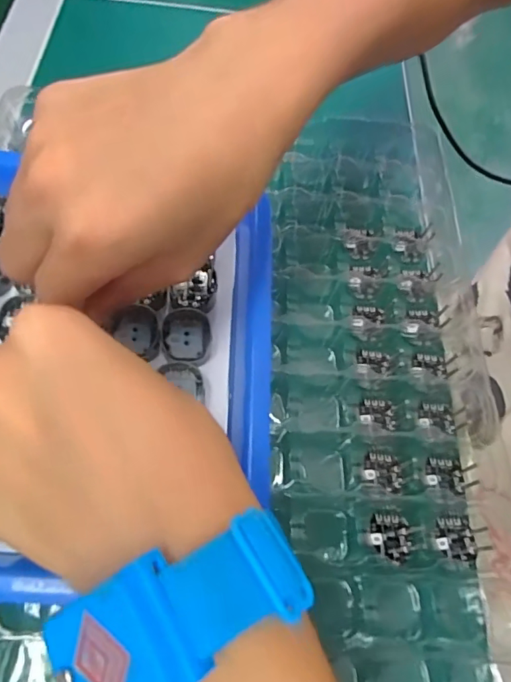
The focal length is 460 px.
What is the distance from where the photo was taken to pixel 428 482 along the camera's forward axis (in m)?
0.239

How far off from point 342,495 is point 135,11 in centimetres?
42.9

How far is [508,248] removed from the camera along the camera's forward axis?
299 mm

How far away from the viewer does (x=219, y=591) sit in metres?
0.095

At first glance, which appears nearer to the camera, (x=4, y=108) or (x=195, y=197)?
(x=195, y=197)

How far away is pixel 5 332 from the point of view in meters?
0.210

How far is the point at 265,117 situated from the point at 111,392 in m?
0.104

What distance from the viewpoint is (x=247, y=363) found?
0.218 metres

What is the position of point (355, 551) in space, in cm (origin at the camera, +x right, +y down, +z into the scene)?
(4.7, 10.1, 21.6)

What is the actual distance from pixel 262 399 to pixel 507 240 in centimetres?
19.7

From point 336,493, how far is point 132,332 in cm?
13.1

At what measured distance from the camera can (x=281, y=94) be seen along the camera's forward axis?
0.523 feet

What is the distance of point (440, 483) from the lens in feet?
0.786

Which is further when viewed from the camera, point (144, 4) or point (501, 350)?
point (144, 4)

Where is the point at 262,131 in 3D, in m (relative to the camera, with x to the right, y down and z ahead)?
(0.001, -0.069, 0.157)

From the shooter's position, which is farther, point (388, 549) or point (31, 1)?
point (31, 1)

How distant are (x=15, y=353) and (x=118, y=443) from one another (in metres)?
0.040

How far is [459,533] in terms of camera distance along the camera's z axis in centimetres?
22.8

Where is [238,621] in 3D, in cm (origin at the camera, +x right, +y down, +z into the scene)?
(-0.4, 5.9, 9.2)

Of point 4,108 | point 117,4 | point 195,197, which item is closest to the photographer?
point 195,197

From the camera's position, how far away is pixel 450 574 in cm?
21.8

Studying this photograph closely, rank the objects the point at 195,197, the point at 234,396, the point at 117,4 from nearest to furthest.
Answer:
the point at 195,197, the point at 234,396, the point at 117,4
